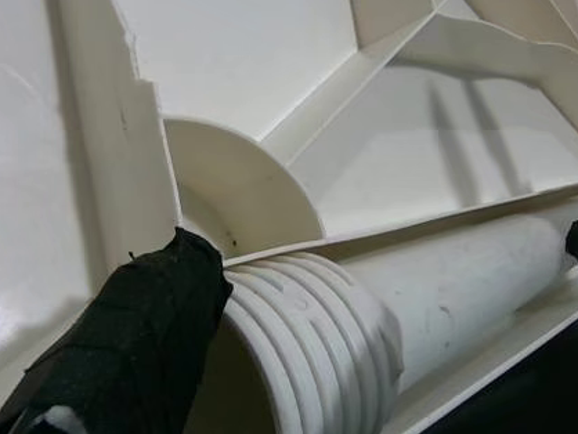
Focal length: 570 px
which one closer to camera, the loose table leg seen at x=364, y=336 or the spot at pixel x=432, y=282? the loose table leg seen at x=364, y=336
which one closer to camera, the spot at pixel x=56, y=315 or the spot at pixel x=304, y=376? the spot at pixel x=304, y=376
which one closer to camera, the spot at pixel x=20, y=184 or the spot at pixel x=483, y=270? the spot at pixel x=20, y=184
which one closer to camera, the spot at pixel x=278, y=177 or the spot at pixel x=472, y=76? the spot at pixel x=278, y=177
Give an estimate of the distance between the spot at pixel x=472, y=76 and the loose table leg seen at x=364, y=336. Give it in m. approximately 0.176 m
